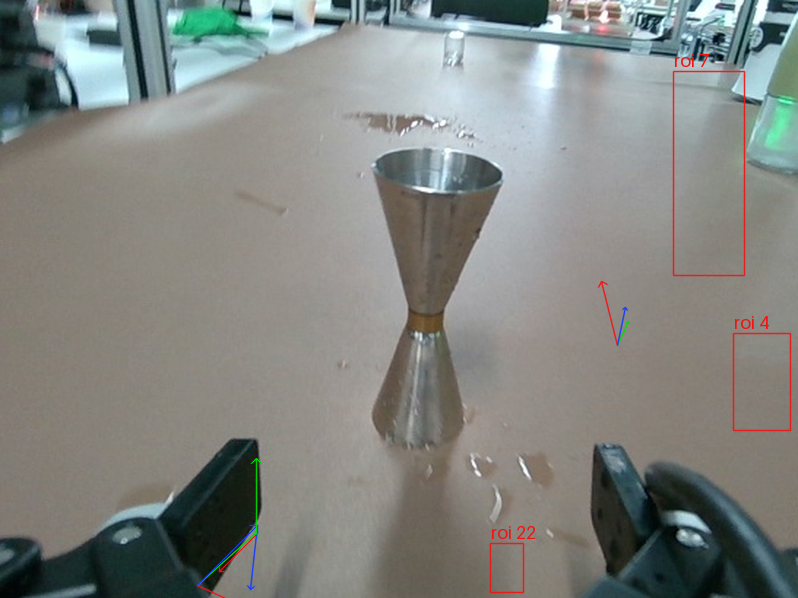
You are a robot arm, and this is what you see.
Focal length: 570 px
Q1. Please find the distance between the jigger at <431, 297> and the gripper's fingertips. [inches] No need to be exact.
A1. 3

